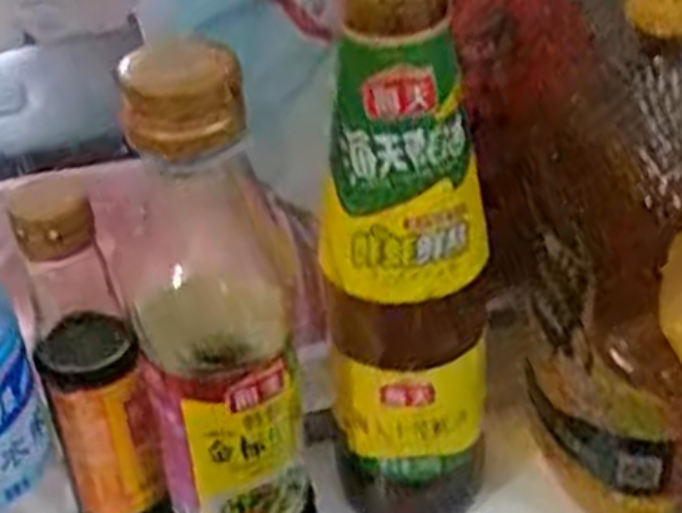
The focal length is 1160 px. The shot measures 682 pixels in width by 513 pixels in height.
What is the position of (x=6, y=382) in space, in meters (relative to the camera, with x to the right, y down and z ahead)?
(-0.129, 0.048, 0.441)

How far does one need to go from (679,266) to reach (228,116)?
18.0 cm

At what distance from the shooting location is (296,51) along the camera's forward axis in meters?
0.520

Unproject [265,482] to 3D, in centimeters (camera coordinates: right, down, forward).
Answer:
(-3.0, 9.2, 46.3)

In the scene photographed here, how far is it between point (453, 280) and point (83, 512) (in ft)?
0.666

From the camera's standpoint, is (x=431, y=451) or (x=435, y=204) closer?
(x=435, y=204)

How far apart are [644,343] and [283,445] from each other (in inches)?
5.86

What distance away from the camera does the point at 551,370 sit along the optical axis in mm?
499

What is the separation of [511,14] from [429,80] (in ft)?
0.358

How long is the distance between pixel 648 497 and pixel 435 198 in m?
0.170

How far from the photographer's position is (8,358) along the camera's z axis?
435mm

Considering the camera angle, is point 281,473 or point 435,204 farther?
point 281,473

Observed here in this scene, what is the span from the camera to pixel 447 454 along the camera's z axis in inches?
19.59

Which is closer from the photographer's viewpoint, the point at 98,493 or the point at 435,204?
the point at 435,204

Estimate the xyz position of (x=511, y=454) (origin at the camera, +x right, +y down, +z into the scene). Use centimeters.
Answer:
(7.9, 9.2, 54.0)

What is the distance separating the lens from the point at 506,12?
49.4 centimetres

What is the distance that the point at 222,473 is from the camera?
45.5 centimetres

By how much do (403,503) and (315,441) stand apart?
52 mm

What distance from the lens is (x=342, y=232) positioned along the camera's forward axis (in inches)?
17.01

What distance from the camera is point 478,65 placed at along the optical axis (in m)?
0.495

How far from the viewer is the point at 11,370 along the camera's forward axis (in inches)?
17.35
